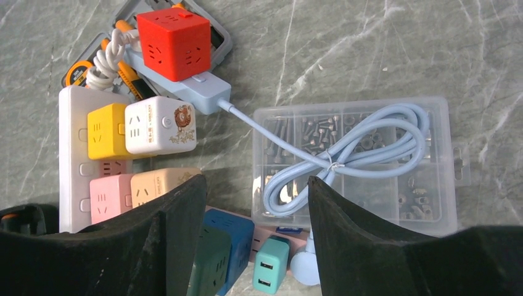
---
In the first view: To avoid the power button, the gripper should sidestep right.
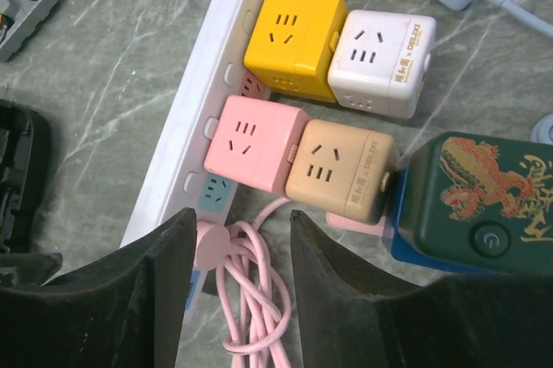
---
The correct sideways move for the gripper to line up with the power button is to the right.
